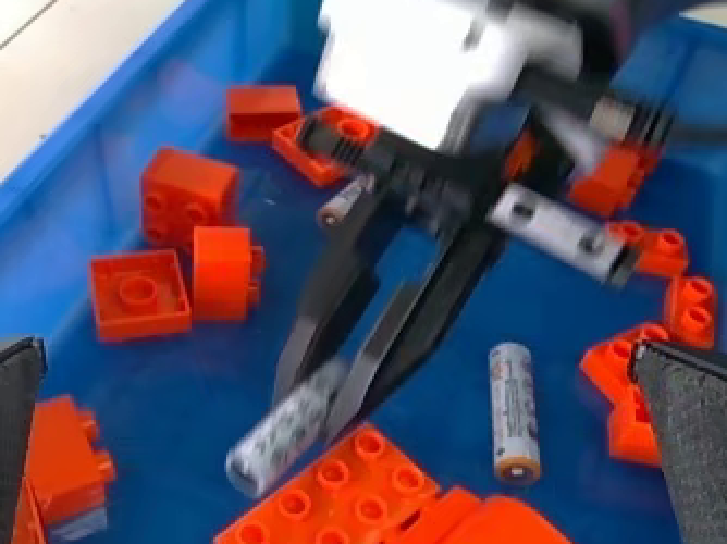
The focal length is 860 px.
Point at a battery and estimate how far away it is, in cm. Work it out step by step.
Pixel: (510, 362)
Opposite edges: (509, 344), (518, 483)
Size in pixels = √((518 − 509)² + (483 − 344)²) = 139 px
Physical size ≈ 4.4 cm
Distance from the camera = focal length × physical size / size in pixels = 860 × 4.4 / 139 = 27.2 cm
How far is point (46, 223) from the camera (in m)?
0.252
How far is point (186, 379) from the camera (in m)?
0.268
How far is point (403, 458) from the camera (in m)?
0.242
